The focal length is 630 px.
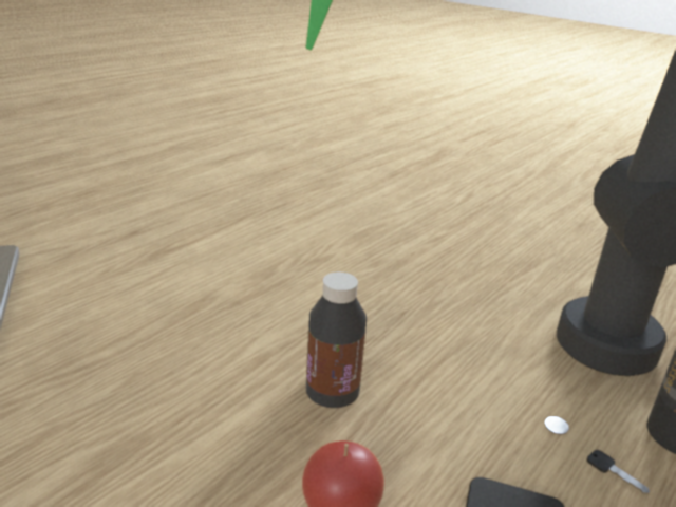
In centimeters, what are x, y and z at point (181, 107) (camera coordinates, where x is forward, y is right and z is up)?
(139.0, -34.5, 32.2)

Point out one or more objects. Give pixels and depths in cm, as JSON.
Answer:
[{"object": "bottle", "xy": [336, 343], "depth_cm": 54.6}, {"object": "key", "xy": [608, 465], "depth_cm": 53.5}, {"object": "coin", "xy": [557, 426], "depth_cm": 57.5}]

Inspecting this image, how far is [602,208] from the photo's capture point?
63.0 cm

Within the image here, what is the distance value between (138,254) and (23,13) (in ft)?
6.431

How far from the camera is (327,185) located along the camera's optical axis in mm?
1048

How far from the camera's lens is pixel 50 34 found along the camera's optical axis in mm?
2006

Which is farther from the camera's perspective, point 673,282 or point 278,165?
point 278,165

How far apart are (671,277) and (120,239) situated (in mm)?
733

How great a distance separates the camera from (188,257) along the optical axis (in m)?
0.810

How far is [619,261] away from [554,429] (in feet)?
0.582

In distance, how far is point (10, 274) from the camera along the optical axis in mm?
728

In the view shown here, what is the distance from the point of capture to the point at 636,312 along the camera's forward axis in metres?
0.633

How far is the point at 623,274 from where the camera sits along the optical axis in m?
0.618

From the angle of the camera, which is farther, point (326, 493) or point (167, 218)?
point (167, 218)

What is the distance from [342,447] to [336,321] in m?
0.113

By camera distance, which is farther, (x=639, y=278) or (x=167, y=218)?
(x=167, y=218)

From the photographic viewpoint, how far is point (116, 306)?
0.703m

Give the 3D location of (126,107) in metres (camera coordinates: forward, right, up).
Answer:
(1.366, -0.457, 0.316)
